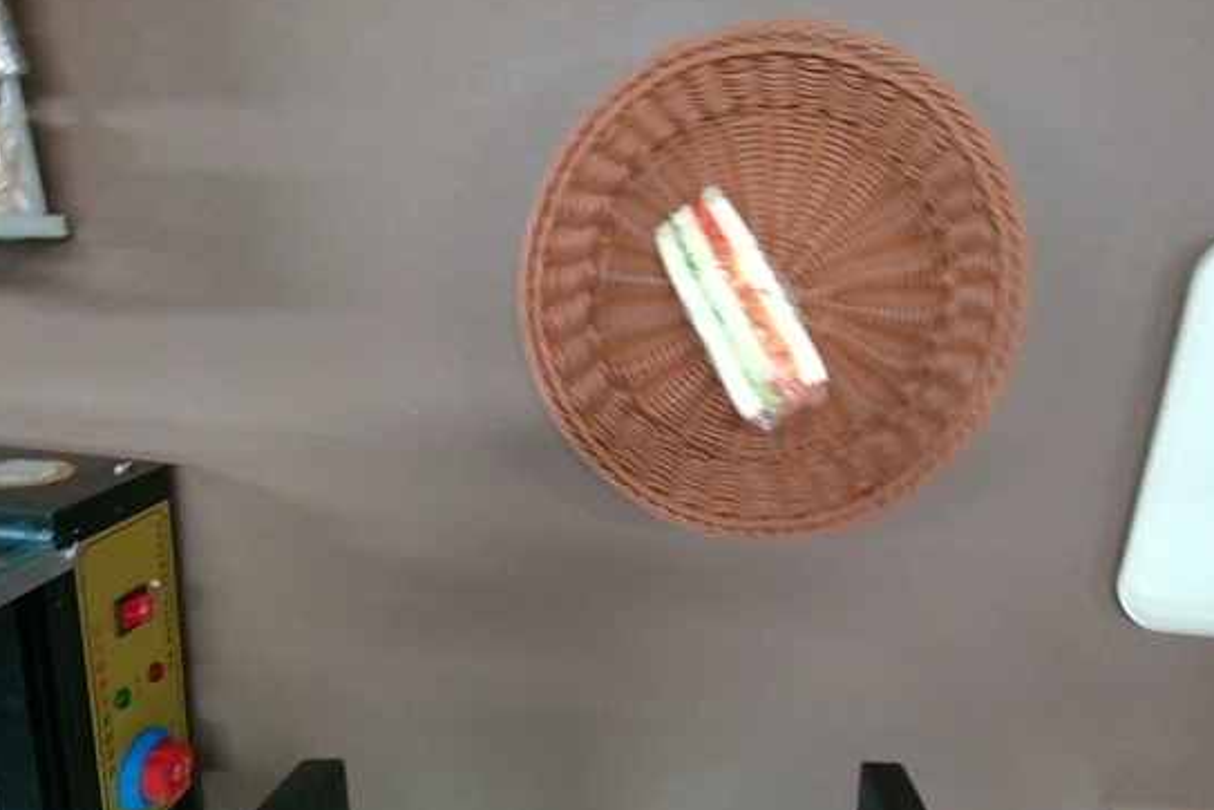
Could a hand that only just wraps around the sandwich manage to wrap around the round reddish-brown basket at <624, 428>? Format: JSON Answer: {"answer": "no"}
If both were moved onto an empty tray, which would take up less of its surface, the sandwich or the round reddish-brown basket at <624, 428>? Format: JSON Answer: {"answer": "the sandwich"}
